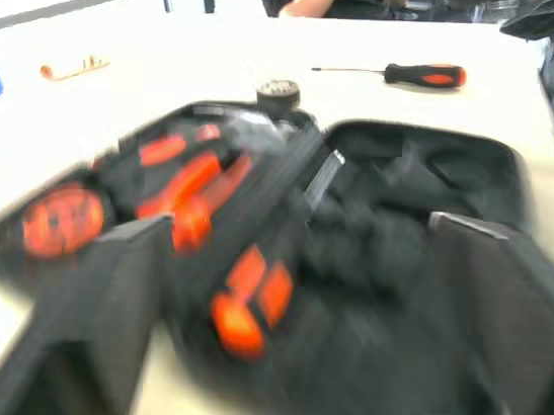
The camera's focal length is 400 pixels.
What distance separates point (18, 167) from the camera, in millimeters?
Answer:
Around 348 mm.
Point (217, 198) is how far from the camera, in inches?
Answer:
Around 9.8 in.
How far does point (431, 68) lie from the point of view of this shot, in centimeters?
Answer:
Around 45.7 cm.
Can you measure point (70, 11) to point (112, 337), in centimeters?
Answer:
Around 103.4 cm.
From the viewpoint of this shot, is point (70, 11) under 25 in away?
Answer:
No.
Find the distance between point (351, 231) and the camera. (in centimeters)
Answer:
Around 22.7 cm.
